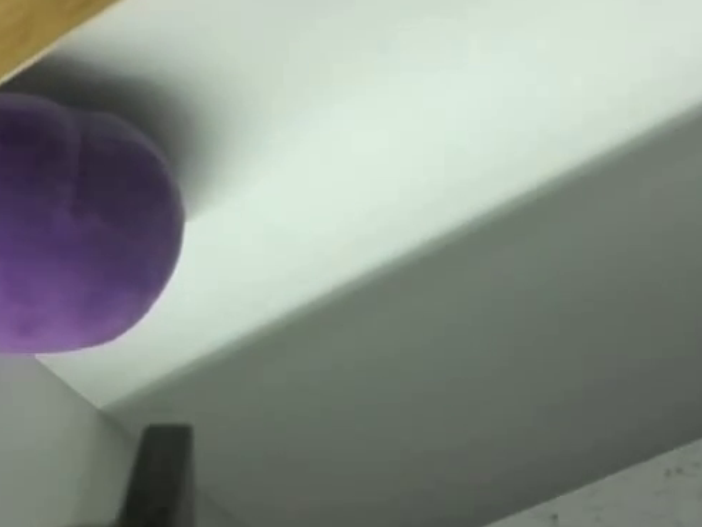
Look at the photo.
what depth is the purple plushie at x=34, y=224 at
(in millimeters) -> 256 millimeters.
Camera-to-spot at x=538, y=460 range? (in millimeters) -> 440 millimeters.
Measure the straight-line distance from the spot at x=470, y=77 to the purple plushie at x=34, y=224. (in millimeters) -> 138 millimeters.
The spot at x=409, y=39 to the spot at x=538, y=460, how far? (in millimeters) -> 207 millimeters.
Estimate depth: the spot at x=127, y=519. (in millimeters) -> 125 millimeters.
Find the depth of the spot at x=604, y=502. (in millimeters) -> 235 millimeters.
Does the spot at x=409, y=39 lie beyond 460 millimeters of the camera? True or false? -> False.
